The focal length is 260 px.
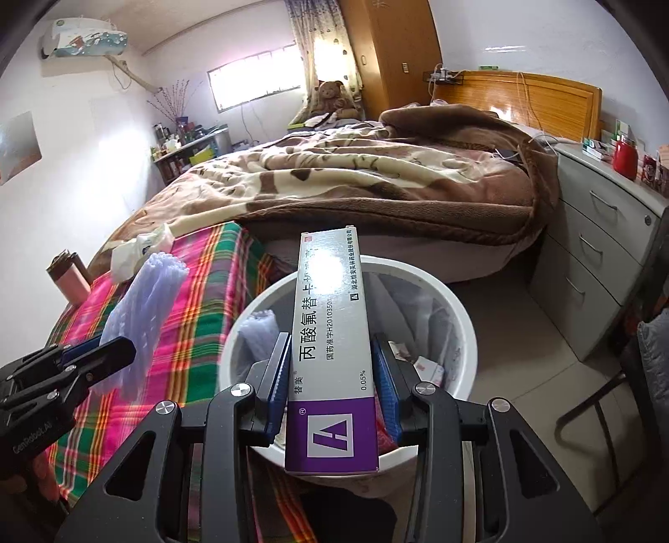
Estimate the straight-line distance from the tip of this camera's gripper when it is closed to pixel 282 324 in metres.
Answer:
0.190

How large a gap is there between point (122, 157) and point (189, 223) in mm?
1743

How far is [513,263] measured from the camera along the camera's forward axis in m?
0.923

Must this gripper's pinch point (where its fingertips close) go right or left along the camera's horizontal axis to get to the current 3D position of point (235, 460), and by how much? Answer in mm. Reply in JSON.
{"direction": "left", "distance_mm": 24}

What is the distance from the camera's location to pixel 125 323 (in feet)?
0.393

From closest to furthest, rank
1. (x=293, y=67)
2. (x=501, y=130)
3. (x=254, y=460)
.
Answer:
(x=254, y=460) → (x=501, y=130) → (x=293, y=67)

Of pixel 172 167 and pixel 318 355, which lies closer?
pixel 318 355

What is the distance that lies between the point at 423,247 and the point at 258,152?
3.176ft

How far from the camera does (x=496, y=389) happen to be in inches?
22.61

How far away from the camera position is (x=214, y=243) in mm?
439

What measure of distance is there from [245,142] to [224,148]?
301 millimetres

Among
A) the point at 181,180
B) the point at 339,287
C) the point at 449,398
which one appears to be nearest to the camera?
the point at 449,398

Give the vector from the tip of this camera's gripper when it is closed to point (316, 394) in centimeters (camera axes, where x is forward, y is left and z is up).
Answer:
(-3.6, 0.6, -0.9)

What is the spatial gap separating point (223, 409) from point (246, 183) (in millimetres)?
917

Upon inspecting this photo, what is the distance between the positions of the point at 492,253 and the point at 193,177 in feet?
4.873

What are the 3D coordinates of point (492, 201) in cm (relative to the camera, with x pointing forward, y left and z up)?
(53.7, -41.7, 19.4)

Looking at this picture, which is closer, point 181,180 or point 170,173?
point 181,180

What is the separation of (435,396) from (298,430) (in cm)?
5.1

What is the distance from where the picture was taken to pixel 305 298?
126mm

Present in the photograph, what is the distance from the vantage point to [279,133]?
92.85 inches

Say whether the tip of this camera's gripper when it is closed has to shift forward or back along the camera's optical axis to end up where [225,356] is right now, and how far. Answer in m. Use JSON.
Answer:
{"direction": "forward", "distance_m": 0.106}

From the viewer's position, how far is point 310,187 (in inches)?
27.02

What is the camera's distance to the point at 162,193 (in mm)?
1086

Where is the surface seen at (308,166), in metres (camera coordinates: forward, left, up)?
(0.796, 0.063, 0.365)

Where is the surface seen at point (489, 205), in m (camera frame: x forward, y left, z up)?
(0.498, -0.376, 0.167)

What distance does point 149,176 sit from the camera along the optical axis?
1.853 meters

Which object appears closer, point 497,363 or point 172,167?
point 497,363
